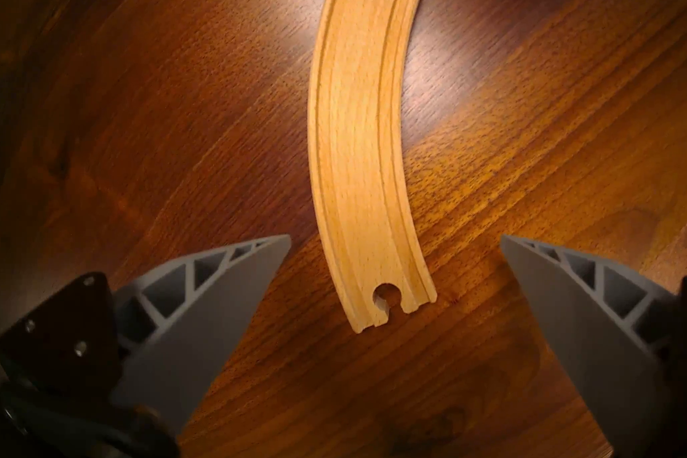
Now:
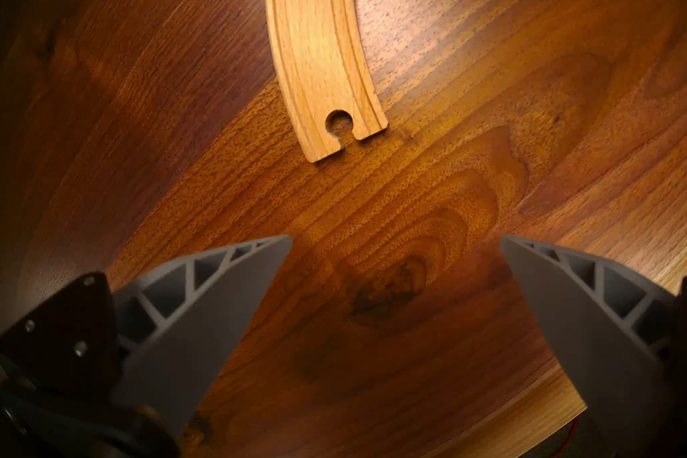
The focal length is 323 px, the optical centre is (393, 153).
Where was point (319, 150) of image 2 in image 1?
[365, 320]
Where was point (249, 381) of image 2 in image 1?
out of view
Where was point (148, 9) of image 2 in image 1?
[175, 148]
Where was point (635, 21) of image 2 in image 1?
[682, 170]
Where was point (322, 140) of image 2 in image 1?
[369, 311]
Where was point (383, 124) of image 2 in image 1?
[432, 298]
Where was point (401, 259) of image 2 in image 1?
[442, 410]
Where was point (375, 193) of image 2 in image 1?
[419, 353]
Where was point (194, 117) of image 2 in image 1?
hidden
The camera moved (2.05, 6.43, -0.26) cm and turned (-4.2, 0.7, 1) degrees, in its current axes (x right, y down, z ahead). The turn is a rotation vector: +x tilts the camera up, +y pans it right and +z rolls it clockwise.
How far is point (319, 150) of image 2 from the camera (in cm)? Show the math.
Same point in image 1: (365, 320)
Lens distortion: small
Without the rotation = (365, 320) rotated by (4.2, -0.7, -1) degrees = (365, 292)
Disparity in y = 292 - 150 = 142 px
Pixels from centre = 292 - 153 = 139 px
Depth = (focal length * move down - pixels from centre * move ahead) / disparity = (323 * 6.43 - 139 * (-0.26)) / 142 = (2076.89 - (-36.14)) / 142 = 2113.03 / 142 = 14.9 cm
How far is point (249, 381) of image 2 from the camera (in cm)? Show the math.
Same point in image 1: out of view, so can't triangulate
Depth ≈ 16.2 cm
